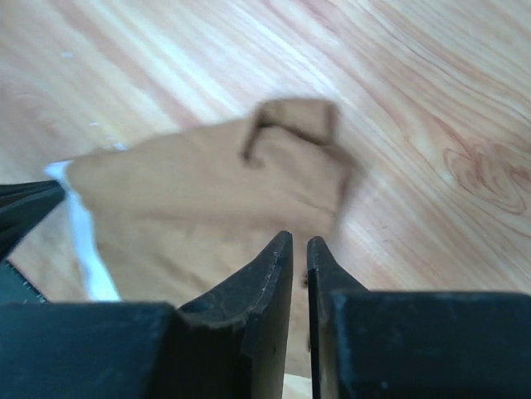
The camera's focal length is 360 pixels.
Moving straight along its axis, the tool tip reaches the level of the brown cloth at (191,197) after 2.8 in.
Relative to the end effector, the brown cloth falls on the left.
